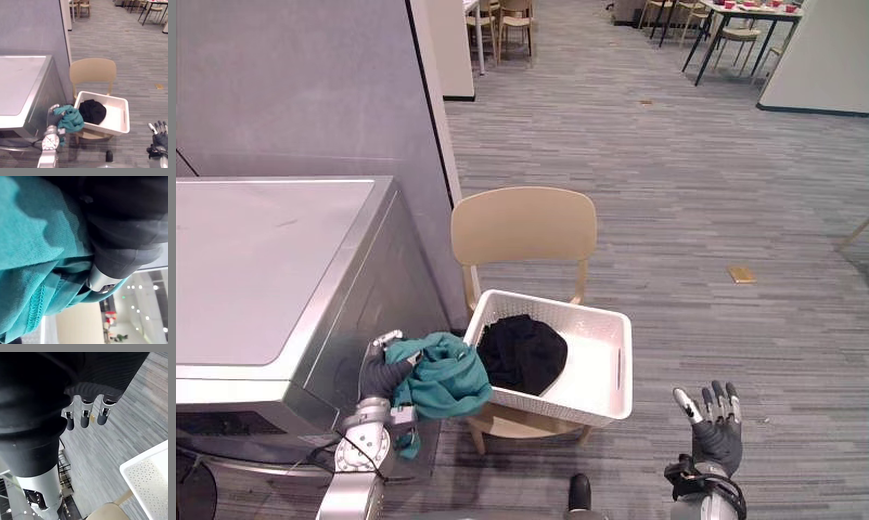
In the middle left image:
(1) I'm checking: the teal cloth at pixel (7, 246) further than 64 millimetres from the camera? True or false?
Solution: False
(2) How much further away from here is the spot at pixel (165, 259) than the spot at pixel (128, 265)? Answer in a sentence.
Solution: The offset in depth of the spot at pixel (165, 259) relative to the spot at pixel (128, 265) is 415 millimetres.
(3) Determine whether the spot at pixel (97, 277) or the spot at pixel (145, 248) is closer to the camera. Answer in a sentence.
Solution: Comparing how far the spot at pixel (97, 277) and the spot at pixel (145, 248) are from the camera, the nearer is the spot at pixel (145, 248).
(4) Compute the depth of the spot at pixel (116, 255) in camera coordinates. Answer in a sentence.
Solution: Along the camera's viewing axis, the spot at pixel (116, 255) is 65 millimetres out.
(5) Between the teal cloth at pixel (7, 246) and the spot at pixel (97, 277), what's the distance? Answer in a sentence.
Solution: Measured in 3D, the distance from the teal cloth at pixel (7, 246) to the spot at pixel (97, 277) is 65 millimetres.
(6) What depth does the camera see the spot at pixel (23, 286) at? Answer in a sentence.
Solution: Looking through the camera, the spot at pixel (23, 286) is about 62 millimetres away.
